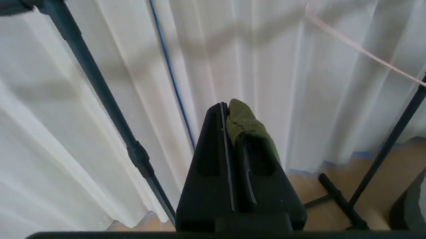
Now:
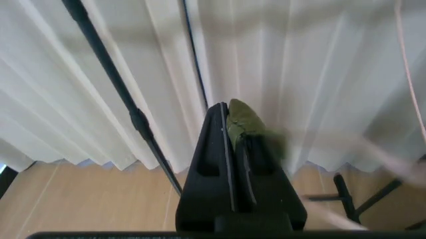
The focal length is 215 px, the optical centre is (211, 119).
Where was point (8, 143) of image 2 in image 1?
out of view
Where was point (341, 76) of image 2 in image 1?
[306, 78]
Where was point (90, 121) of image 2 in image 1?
[51, 186]
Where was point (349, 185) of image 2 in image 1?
[334, 180]
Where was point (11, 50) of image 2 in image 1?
out of view
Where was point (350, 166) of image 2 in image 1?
[328, 163]
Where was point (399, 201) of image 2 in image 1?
[377, 182]
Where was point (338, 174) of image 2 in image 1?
[321, 173]
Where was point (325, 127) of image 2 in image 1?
[301, 130]
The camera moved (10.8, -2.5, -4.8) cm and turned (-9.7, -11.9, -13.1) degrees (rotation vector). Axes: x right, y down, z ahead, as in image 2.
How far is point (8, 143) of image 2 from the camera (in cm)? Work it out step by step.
Match in image 1: out of view, so can't triangulate
Estimated depth ≈ 129.7 cm
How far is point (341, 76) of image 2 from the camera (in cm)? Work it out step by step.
Match in image 1: (306, 78)
Lens distortion: small
Corrected for the turn = (306, 78) rotated by (9.7, 11.9, 13.1) degrees = (384, 63)
Disparity in x = 384 - 341 = 43 px
Pixels from centre = 384 - 211 = 173 px
Depth = (focal length × move right - pixels from centre × move ahead) / disparity = (215 × 10.8 - 173 × (-4.8)) / 43 = (2322 - (-830.4)) / 43 = 3152.4 / 43 = 73.3 cm
